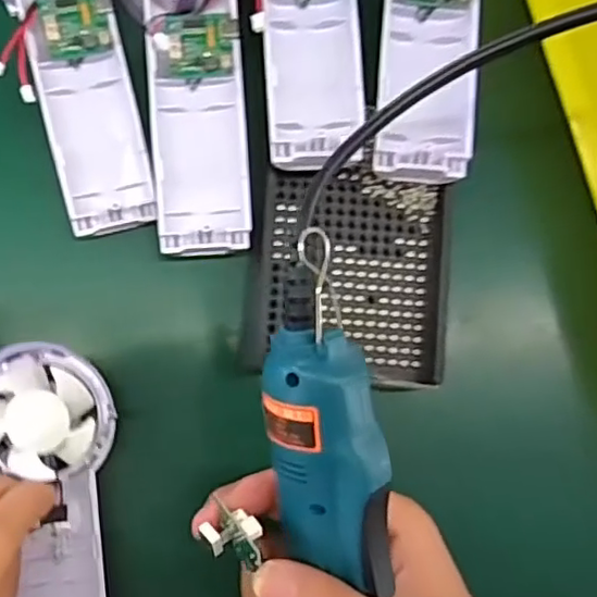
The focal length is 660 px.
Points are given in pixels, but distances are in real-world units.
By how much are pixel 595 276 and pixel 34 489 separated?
288mm

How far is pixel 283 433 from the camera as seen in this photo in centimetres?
23.6

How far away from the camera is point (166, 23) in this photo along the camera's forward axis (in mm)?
308

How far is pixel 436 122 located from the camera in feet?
1.10

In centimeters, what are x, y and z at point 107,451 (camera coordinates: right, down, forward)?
(-8.5, 6.9, 27.8)

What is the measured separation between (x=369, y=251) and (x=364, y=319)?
0.108 feet

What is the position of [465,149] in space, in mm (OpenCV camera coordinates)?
(69, -64, 325)

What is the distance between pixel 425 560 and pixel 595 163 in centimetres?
20.4

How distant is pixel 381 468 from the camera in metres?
0.24

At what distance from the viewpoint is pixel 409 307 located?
34.0 centimetres

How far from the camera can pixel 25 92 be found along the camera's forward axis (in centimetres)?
28.3

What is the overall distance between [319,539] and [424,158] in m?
0.17

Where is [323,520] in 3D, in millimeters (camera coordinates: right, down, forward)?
(8, 83, 246)

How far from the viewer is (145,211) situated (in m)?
0.31

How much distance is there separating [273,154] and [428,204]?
8.4 centimetres

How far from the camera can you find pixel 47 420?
25.6 cm

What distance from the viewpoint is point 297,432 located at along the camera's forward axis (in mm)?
233

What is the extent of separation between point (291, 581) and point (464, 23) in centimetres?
26.1
